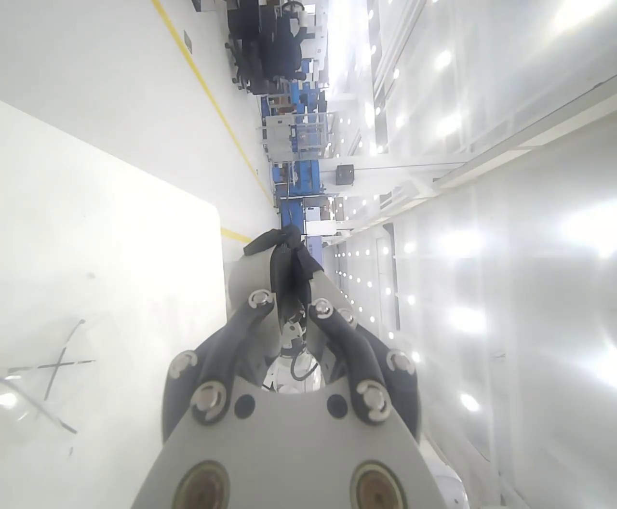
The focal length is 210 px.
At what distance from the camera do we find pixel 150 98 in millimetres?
1426

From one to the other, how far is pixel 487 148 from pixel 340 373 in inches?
210.05

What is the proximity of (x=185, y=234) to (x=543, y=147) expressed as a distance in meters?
4.945

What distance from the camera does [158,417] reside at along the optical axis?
1.311 feet

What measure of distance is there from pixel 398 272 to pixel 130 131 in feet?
20.710

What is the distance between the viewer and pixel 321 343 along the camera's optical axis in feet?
0.286

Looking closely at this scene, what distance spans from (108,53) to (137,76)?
0.196m

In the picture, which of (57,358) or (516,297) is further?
(516,297)

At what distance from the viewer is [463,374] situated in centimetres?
440.8

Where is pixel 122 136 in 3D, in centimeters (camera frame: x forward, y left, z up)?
(118.0, 95.5, 64.0)

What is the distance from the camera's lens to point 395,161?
4993 mm

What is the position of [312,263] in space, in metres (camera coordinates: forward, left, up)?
(0.119, -0.009, -0.006)

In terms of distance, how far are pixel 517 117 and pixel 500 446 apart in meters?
5.596

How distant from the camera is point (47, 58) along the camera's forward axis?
844 millimetres

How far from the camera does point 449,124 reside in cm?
441.0

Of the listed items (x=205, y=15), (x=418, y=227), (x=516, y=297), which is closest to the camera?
(x=205, y=15)

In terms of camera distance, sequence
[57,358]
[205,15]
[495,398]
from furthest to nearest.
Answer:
[495,398] > [205,15] > [57,358]

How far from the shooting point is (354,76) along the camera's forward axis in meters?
5.827

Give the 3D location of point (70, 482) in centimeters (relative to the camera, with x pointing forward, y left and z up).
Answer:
(25.2, 26.5, -26.9)

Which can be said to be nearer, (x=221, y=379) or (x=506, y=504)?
(x=221, y=379)

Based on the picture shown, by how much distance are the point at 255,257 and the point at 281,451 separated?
8.3cm

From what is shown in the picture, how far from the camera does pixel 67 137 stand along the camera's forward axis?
10.74 inches

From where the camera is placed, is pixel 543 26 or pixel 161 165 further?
pixel 543 26
